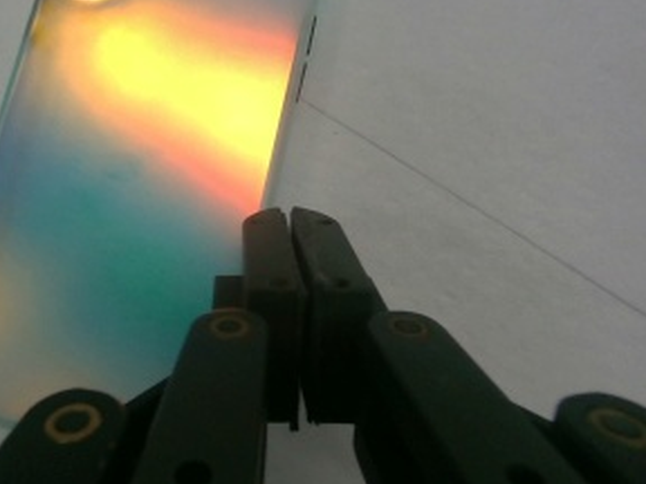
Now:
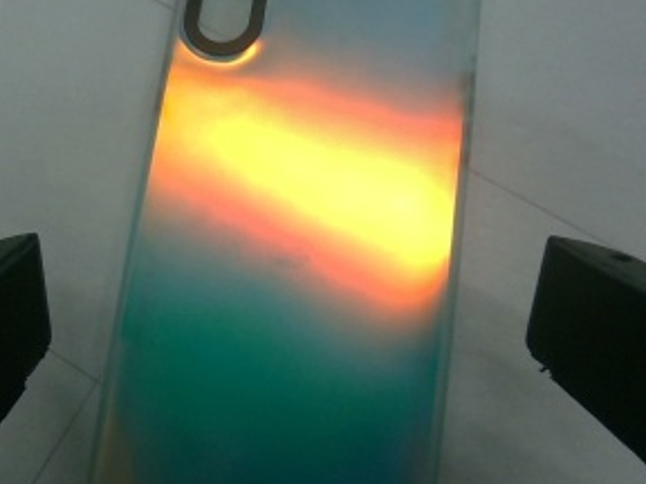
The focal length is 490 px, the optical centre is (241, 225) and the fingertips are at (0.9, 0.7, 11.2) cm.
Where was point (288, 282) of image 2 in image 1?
[116, 194]
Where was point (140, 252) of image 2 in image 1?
out of view
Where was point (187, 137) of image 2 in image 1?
[48, 64]
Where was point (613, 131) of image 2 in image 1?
[458, 77]
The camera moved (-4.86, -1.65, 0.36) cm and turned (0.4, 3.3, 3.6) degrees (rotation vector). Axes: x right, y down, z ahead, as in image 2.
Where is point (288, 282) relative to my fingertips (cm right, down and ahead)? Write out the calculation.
In image 1: (116, 194)
Lens distortion: small
Corrected for the turn = (116, 194) rotated by (-0.4, -3.3, -3.6) degrees = (84, 206)
Parallax in x = 84 − 288 = -204 px
Pixels from centre = 84 − 241 = -157 px
Depth = (focal length × move right − pixels from centre × move ahead) ÷ parallax = (490 × (-4.86) − (-157) × 0.36) ÷ (-204) = (-2381.4 − (-56.52)) ÷ (-204) = -2324.88 ÷ (-204) = 11.4 cm
Right of the camera = (x − centre x) × depth ÷ focal length = (288 − 241) × 11.4 ÷ 490 = 1.1 cm
Down from the camera = (y − centre y) × depth ÷ focal length = (282 − 225) × 11.4 ÷ 490 = 1.3 cm
Offset = (right, down, depth) − fingertips = (1.1, 1.3, 11.4) − (0.9, 0.7, 11.2) = (0.2, 0.6, 0.2) cm
Between the fingers? yes
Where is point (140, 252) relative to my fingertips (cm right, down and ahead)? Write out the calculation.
In image 1: out of view, so can't triangulate
Depth by eye ≈ 12.3 cm
Right of the camera = (x − centre x) × depth ÷ focal length = (140 − 241) × 12.3 ÷ 490 = -2.5 cm
Down from the camera = (y − centre y) × depth ÷ focal length = (252 − 225) × 12.3 ÷ 490 = 0.7 cm
Offset = (right, down, depth) − fingertips = (-2.5, 0.7, 12.3) − (0.9, 0.7, 11.2) = (-3.4, 0.0, 1.1) cm
Between the fingers? maybe
